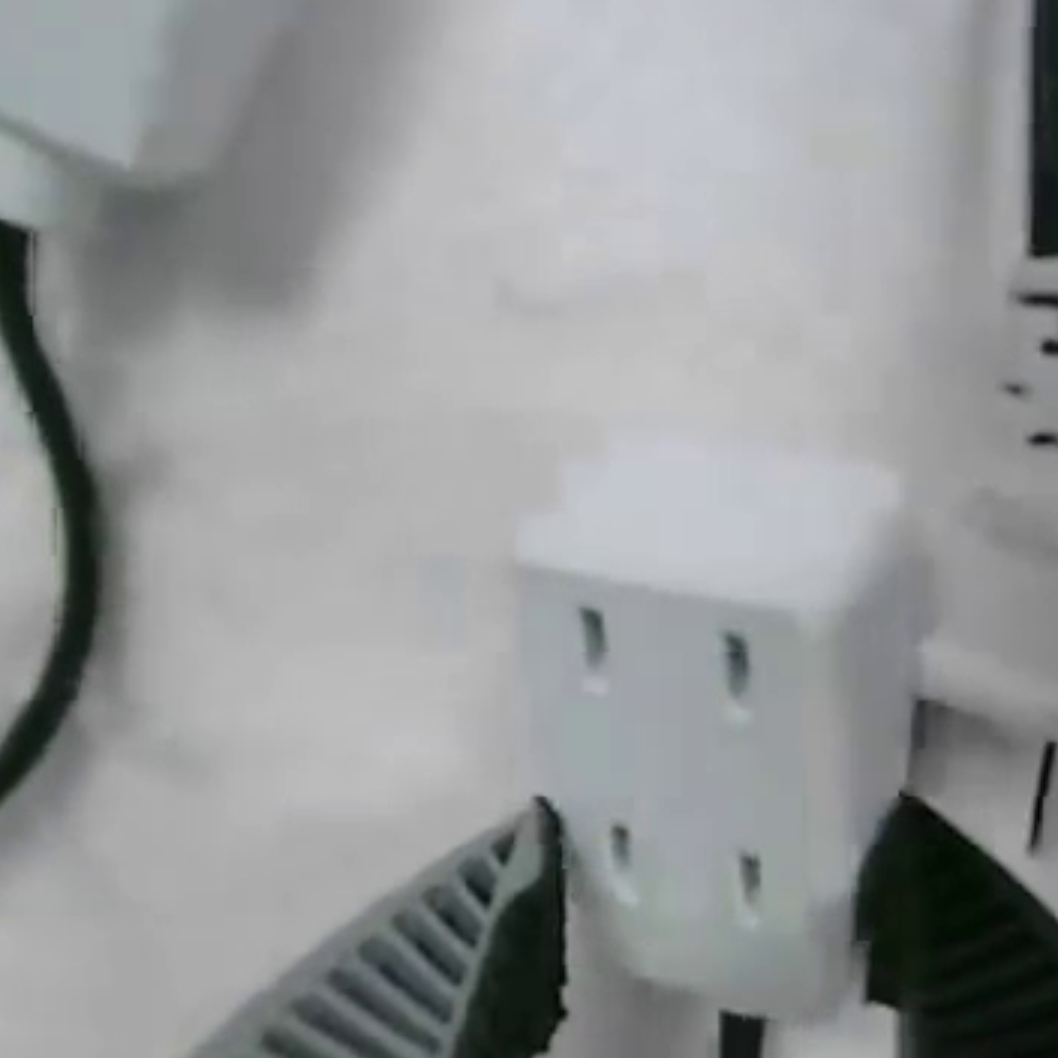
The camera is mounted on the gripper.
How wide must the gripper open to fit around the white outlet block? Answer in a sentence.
The span of the white outlet block from edge to edge is 1.3 in.
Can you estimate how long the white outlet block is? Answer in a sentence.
Taking its longest dimension, the white outlet block measures about 2.0 in.
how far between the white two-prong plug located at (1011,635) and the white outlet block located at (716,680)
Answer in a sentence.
Measured in 3D, the distance from the white two-prong plug to the white outlet block is 1.1 in.
